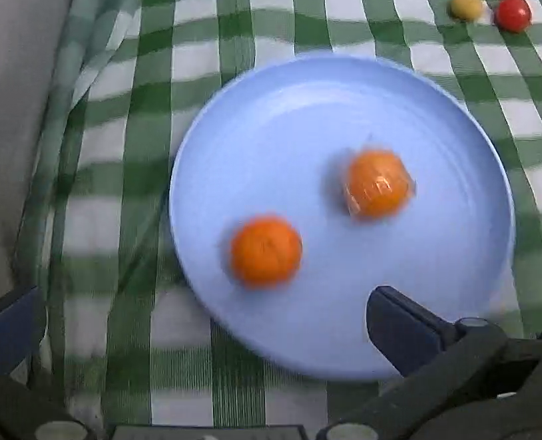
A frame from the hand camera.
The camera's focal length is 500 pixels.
**Question:** What is the true 3D distance from the light blue plate at 290,99 to the surface at 54,377 (centimetres)?
**Answer:** 21.9

**Question:** Need the closer of the surface at 54,377 and the light blue plate at 290,99 to the camera.
**Answer:** surface at 54,377

**Question:** How far is the surface at 291,100 to the surface at 474,235 (centimetres)?
**Answer:** 14.1

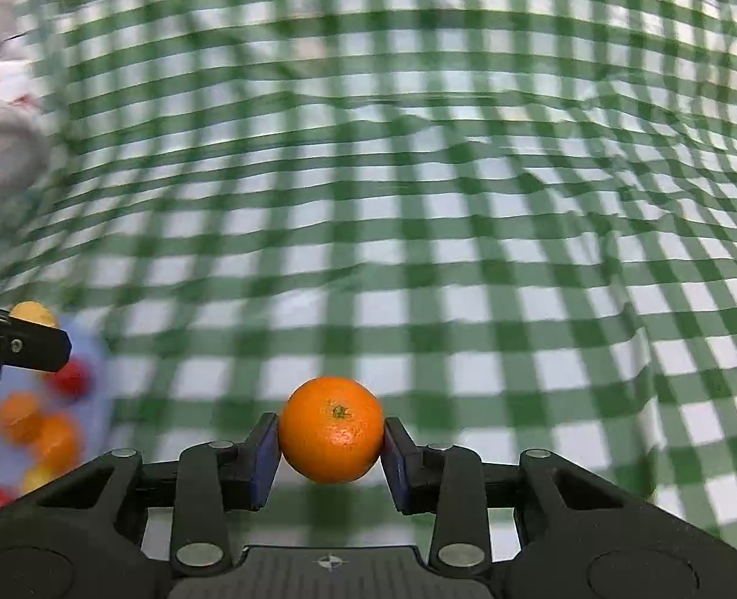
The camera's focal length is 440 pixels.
**Question:** What is the true 3D distance from the round orange mandarin at 332,430 to the surface at 77,107 (centimetres)?
**Answer:** 62.1

**Question:** Need the closer of the surface at 476,51 and the round orange mandarin at 332,430 to the camera.
**Answer:** round orange mandarin at 332,430

**Question:** How far is the surface at 476,51 to the surface at 30,33 (centimetres)?
**Answer:** 60.3

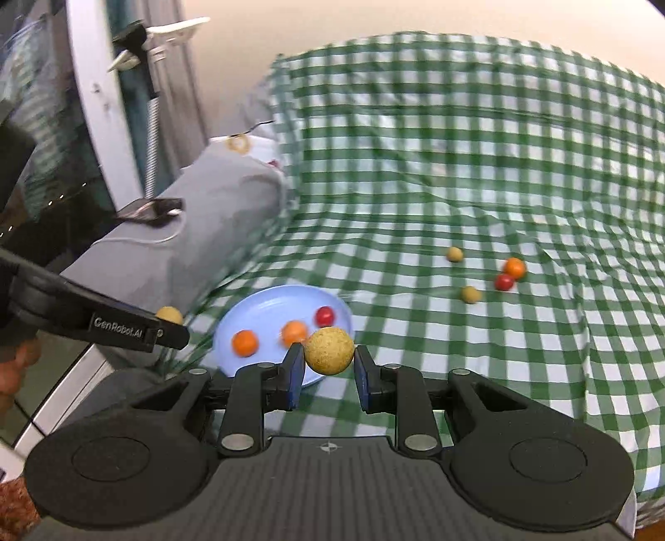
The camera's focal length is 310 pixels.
**Question:** What is the true 3D distance from the surface at 230,224 to the plate at 254,310 (centimetres)?
**Answer:** 19.1

**Question:** Need the closer of the plate at 254,310 and the surface at 200,186 to the camera.
**Answer:** plate at 254,310

**Question:** How far is the surface at 333,122 to the surface at 417,354 (centimetres)?
**Answer:** 58.8

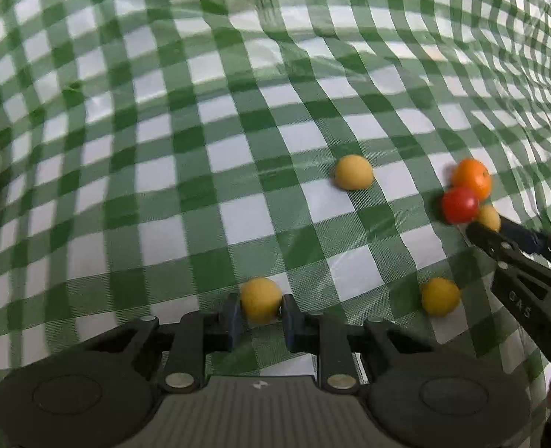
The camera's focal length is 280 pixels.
**Question:** What is the true 3D distance from the surface at 310,169 to the small yellow fruit at 260,299 (centimetres)?
**Answer:** 11.1

**Question:** Need the closer of the surface at 320,405 and the red tomato at 459,205 to the camera.
**Answer:** surface at 320,405

**Question:** How far is the red tomato at 459,205 to the surface at 249,119 (centimetres)?
**Answer:** 18.7

